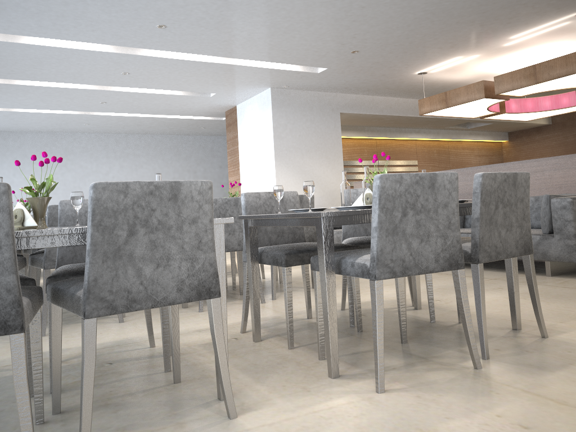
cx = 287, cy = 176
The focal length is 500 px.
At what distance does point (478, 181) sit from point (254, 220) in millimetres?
1062

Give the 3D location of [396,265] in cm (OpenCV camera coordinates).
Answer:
(39, 32, 180)

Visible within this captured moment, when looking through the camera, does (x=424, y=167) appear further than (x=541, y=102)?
Yes

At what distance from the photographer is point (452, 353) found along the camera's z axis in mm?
2118

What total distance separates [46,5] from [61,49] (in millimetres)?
1173

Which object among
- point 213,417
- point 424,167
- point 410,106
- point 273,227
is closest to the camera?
point 213,417

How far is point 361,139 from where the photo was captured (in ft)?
32.5

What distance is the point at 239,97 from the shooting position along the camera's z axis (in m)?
7.99

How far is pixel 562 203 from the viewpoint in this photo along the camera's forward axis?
3803mm

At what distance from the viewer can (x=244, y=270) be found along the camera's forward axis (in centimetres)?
270

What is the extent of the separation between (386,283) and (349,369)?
7.08 feet

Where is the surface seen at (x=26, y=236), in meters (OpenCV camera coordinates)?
(-0.76, 0.17, 1.45)

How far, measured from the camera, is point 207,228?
1.59m

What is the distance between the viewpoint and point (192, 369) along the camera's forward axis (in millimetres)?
2100

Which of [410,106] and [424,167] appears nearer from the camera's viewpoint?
[410,106]

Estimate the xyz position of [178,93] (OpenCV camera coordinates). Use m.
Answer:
(-1.68, -1.28, 7.62)

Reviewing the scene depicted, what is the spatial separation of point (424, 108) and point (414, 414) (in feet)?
19.7

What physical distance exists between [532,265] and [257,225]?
1.30 meters

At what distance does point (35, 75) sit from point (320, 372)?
226 inches

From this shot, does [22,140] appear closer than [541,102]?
No

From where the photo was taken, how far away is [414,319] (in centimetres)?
277

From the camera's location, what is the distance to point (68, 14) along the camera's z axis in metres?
4.44

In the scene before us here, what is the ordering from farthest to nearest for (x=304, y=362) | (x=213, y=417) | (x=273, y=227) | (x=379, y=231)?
(x=273, y=227)
(x=304, y=362)
(x=379, y=231)
(x=213, y=417)
